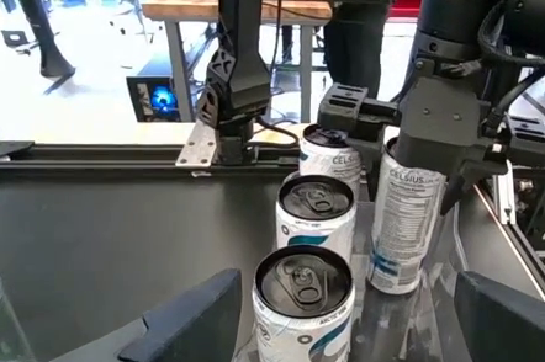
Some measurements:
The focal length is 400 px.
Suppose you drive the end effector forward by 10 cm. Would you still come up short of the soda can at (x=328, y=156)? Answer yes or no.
Yes.
